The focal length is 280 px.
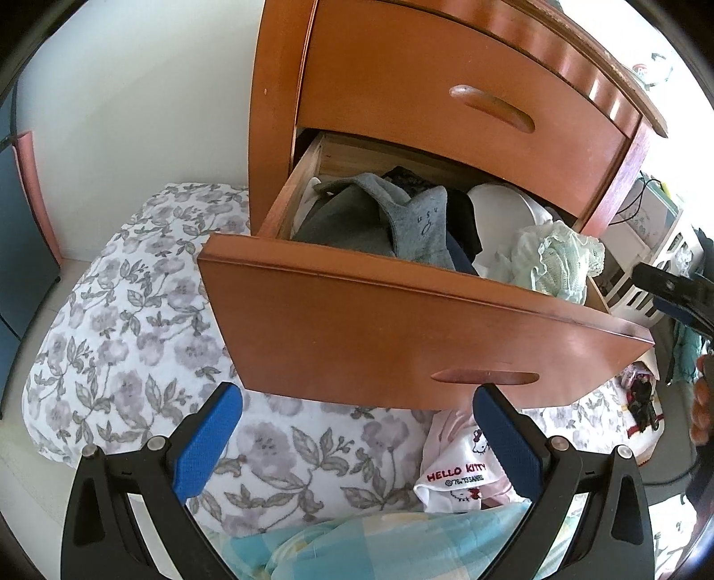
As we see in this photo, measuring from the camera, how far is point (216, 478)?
24.7 centimetres

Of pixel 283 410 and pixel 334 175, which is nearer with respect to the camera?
pixel 283 410

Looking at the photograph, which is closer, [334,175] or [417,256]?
[417,256]

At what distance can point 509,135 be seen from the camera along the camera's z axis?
212mm

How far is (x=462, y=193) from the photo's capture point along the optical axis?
26.8 centimetres

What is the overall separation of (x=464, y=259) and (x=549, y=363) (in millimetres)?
128

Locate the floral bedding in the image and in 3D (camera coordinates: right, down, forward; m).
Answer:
(134, 321), at (-0.362, 0.025, 0.340)

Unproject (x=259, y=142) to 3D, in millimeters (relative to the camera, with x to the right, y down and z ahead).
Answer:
(-98, -167, 230)

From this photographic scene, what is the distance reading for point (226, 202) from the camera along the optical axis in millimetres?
571

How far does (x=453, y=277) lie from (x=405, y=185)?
7.59 inches

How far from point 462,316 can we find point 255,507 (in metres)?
0.302

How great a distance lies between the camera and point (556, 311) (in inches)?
4.98

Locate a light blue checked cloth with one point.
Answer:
[379, 544]

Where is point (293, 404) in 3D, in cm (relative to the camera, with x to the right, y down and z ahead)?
(-8.0, 12.5, 33.0)

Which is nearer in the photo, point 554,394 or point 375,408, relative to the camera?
point 554,394

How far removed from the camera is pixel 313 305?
124 mm

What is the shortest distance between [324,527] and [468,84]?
453 millimetres

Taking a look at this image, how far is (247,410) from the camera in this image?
31.1 cm

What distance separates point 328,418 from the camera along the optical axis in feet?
1.076
